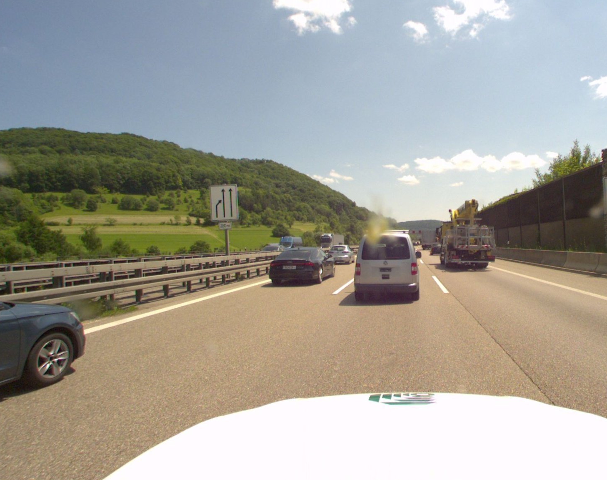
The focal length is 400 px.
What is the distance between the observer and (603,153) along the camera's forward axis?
1763 cm

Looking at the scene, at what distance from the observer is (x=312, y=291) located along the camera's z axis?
526 inches

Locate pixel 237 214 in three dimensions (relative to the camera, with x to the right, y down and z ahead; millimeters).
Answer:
(-2709, -1131, 19310)

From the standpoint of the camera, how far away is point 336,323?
771 cm

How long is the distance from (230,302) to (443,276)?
9649 millimetres

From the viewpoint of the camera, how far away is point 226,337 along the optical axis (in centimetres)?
712

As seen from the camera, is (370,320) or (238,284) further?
(238,284)

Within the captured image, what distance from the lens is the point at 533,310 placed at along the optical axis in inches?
310

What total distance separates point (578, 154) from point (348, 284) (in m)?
23.8

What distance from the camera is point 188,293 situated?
1457cm

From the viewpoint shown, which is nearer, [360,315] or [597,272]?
[360,315]

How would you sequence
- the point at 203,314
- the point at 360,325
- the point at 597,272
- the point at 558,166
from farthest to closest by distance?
the point at 558,166 > the point at 597,272 > the point at 203,314 > the point at 360,325

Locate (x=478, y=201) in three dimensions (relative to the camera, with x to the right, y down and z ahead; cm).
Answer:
(935, -204, 2010)

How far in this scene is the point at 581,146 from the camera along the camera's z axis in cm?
2788

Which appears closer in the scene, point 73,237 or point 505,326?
point 505,326

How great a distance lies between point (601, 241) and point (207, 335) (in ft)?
67.3

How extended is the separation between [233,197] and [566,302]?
14624 millimetres

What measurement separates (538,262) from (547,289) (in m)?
13.3

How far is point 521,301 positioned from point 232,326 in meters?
6.71

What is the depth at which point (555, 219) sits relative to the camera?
80.2ft

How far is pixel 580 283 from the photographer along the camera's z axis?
40.2 ft

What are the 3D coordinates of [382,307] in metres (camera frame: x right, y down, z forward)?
(1.91, 1.58, 9.37)

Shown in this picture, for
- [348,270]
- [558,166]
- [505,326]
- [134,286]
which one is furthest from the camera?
[558,166]
